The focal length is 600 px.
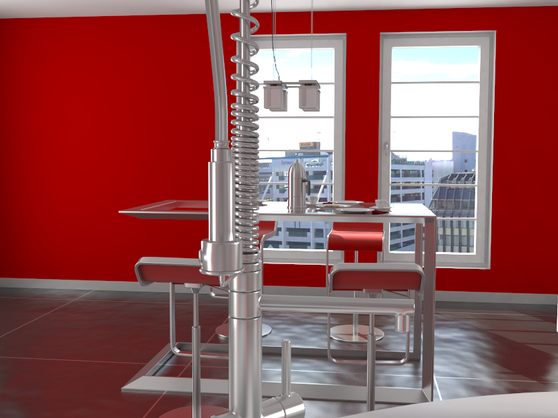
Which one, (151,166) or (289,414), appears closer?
(289,414)

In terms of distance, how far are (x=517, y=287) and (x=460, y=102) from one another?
174cm

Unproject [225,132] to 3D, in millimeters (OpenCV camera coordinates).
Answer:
(-53, -76, 596)

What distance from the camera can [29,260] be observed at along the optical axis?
5916 millimetres

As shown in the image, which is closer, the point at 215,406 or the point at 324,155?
the point at 215,406

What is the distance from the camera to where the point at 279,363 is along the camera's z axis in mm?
3772

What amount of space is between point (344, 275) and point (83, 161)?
12.9 feet

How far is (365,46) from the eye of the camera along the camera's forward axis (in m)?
5.27

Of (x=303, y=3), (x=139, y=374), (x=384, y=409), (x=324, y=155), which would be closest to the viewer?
(x=384, y=409)

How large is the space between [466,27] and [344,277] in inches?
137

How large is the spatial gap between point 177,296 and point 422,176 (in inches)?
98.9

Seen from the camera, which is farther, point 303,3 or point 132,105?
point 132,105

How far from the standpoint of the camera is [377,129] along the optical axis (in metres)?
5.32

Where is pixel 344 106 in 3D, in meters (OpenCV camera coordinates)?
(0.61, -0.95, 5.47)

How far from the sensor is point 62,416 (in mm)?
3045

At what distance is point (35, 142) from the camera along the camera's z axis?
5797 millimetres

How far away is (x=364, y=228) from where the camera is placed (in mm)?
4464

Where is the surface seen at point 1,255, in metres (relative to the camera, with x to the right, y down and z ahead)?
(-2.72, 0.46, 5.95)

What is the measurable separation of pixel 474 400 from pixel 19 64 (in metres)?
5.76

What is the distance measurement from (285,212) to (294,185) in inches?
10.9

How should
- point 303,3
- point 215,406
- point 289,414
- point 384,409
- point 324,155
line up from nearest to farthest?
point 289,414 < point 384,409 < point 215,406 < point 303,3 < point 324,155

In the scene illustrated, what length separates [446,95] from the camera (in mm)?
5324

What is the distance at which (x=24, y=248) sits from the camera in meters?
5.91
